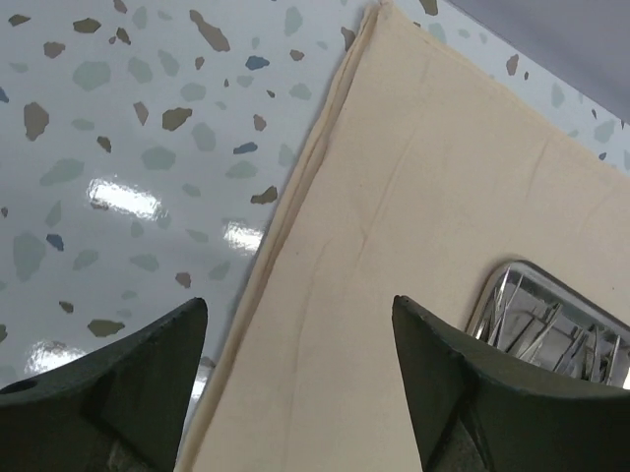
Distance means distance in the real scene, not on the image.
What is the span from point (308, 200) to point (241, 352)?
11.2 centimetres

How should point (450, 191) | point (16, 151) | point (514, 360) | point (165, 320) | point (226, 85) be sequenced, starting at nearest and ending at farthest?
point (514, 360) → point (165, 320) → point (16, 151) → point (226, 85) → point (450, 191)

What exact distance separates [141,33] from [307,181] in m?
0.14

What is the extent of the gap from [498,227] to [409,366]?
0.24 metres

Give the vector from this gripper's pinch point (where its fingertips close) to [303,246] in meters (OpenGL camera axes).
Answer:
(-0.004, 0.019, -0.119)

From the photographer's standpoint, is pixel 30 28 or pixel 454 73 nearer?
pixel 30 28

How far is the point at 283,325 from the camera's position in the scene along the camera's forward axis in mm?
263

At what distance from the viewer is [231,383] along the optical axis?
252mm

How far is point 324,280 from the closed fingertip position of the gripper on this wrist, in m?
0.12

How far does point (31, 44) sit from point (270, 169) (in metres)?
0.15

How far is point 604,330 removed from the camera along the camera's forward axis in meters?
0.37

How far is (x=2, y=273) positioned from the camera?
8.15 inches

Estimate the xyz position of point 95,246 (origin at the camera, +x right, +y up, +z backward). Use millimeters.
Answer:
(-132, -4, -223)

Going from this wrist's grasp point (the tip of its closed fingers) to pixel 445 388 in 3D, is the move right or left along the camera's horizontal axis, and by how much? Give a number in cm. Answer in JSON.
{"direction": "right", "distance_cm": 3.8}

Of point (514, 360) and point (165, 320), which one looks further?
point (165, 320)

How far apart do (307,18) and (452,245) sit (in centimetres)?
20.1

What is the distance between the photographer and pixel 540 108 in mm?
344

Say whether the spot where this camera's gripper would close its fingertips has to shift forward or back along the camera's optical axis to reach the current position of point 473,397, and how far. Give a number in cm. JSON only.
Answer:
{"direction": "back", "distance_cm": 7.3}

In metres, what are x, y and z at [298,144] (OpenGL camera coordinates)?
(-0.016, 0.066, -0.265)

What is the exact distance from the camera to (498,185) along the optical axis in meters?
0.33

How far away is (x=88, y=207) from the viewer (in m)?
0.22

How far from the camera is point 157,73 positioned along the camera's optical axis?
0.23m

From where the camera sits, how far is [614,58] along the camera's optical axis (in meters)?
0.33

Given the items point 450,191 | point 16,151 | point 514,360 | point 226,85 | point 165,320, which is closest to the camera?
point 514,360

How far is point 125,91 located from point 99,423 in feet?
0.69

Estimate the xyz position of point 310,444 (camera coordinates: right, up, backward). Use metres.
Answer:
(-0.008, -0.147, -0.272)

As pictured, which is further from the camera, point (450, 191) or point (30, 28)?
point (450, 191)
